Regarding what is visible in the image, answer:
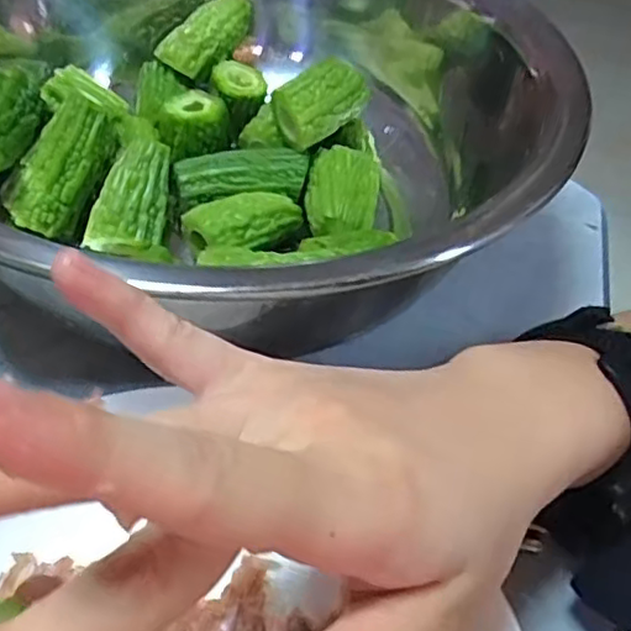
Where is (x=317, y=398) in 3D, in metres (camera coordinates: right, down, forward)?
(0.000, 0.018, 0.163)

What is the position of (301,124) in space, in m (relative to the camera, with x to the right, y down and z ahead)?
(-0.007, -0.100, 0.363)

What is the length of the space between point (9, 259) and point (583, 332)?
0.194m

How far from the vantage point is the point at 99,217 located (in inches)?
12.97

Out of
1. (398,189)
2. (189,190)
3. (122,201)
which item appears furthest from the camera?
(398,189)

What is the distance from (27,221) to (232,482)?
0.269m

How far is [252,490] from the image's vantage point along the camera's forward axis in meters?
0.126

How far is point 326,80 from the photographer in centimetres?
37.0

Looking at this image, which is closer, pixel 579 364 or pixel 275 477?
pixel 275 477

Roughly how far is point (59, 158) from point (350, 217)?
0.148m

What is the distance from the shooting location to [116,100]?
0.384 meters

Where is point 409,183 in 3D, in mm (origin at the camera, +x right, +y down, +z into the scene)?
(54, -76, 407)

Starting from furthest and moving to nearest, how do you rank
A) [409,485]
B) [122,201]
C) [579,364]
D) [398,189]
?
[398,189] → [122,201] → [579,364] → [409,485]

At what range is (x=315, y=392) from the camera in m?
0.166

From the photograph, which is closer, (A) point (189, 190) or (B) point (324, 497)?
(B) point (324, 497)

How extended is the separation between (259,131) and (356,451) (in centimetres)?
28.0

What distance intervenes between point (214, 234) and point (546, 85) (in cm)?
17.8

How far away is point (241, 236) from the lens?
33.7cm

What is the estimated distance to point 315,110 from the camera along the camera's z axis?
1.187 ft

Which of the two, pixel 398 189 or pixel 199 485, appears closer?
pixel 199 485

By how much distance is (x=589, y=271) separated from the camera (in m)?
0.391

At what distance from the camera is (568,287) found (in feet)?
1.260

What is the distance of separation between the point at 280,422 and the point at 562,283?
270 mm
